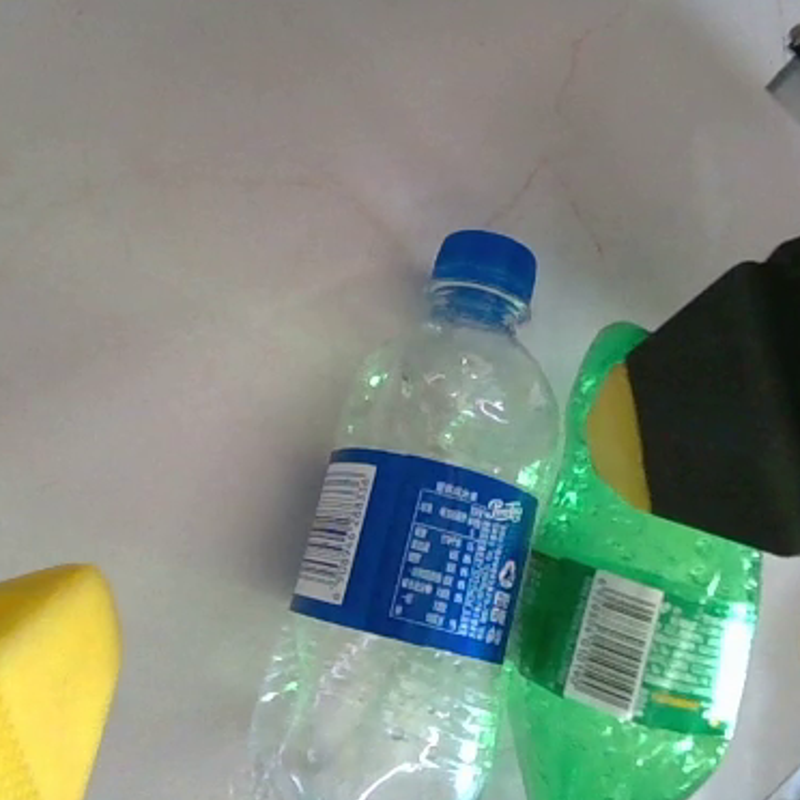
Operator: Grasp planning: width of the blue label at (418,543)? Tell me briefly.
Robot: I'd put it at 5.2 centimeters.
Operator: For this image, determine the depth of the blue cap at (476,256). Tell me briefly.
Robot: 24.0 centimeters.
